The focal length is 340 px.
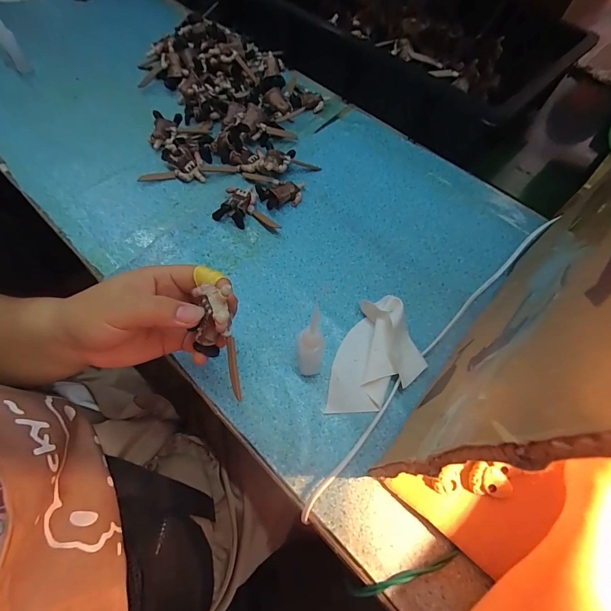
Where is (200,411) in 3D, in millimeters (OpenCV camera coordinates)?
(-177, 180, 571)

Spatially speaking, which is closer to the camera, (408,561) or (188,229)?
(408,561)

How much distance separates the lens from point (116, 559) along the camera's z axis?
241mm

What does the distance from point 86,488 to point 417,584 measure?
0.26m

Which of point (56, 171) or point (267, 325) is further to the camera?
point (56, 171)

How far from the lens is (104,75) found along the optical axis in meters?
0.57

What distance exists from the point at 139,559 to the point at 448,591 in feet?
0.81

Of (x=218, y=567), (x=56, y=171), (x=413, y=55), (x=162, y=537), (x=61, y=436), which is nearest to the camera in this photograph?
(x=61, y=436)

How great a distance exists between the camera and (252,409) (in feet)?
0.99

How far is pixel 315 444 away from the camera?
290mm

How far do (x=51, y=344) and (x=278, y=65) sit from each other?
49.4 cm

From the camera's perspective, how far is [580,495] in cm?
22.1

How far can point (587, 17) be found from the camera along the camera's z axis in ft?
2.40

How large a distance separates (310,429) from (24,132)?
0.55 metres

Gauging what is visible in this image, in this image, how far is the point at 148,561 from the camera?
295 millimetres

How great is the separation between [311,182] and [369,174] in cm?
7.8

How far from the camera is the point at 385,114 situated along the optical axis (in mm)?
508

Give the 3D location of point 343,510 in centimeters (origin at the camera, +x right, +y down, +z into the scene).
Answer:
(3.0, 16.2, 26.7)

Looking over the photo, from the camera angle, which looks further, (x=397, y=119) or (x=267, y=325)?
(x=397, y=119)

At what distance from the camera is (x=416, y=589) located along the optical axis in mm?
246

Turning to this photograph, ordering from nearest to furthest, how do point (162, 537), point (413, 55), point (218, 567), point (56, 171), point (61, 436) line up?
point (61, 436) < point (162, 537) < point (218, 567) < point (56, 171) < point (413, 55)

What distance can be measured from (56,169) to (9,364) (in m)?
0.29

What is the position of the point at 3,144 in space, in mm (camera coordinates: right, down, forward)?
(-410, -218, 459)
